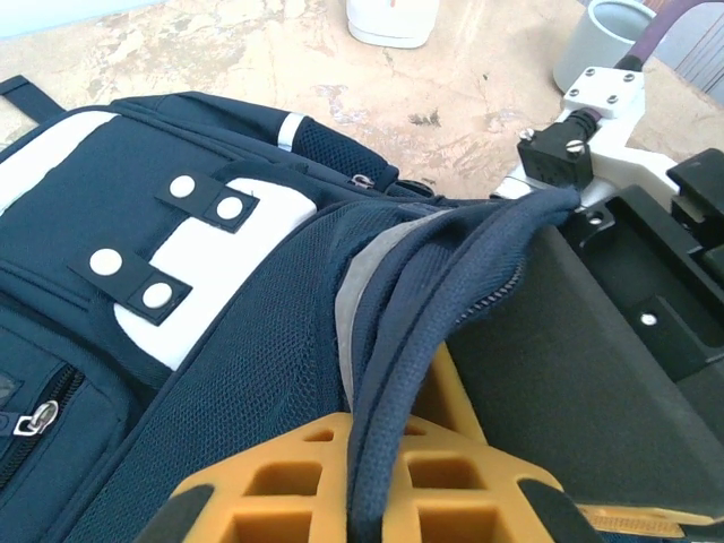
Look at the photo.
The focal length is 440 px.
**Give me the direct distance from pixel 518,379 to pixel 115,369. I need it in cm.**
18.4 cm

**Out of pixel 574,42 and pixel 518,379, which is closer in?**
pixel 518,379

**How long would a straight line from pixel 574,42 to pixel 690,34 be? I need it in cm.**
23.2 cm

